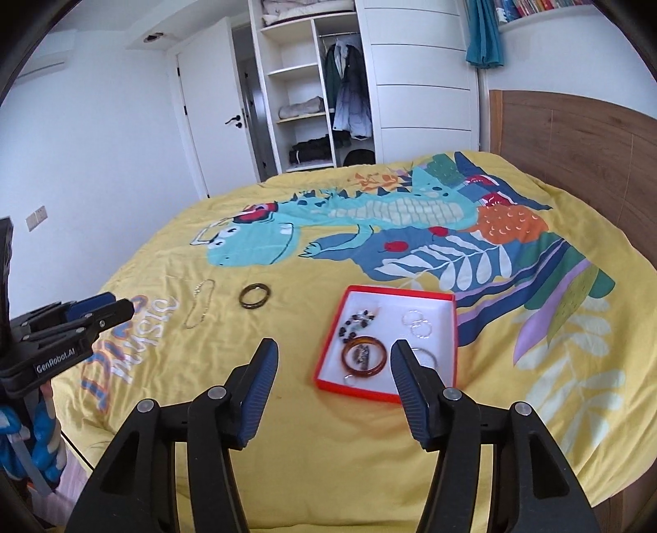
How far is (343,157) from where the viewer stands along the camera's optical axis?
1.752m

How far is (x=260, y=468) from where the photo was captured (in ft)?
0.867

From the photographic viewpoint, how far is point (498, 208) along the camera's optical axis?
630mm

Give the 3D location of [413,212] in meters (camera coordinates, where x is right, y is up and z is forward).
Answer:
(0.253, 0.214, 0.760)

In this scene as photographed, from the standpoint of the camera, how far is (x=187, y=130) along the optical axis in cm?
188.1

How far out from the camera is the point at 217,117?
1.659 m

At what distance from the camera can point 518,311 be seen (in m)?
0.391

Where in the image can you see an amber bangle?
[364,356]

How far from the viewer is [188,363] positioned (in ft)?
1.381

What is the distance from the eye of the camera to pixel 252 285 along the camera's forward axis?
588 millimetres

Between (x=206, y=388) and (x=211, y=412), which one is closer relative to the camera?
(x=211, y=412)

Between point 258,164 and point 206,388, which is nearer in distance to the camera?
point 206,388

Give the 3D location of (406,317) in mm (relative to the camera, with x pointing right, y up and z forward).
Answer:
(132, -68, 449)

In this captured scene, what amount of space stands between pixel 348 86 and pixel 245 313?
155.3cm

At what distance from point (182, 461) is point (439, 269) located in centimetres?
61.3

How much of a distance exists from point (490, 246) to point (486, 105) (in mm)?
1353

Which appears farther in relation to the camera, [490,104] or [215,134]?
[215,134]

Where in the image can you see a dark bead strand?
(356,322)

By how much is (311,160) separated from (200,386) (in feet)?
5.548
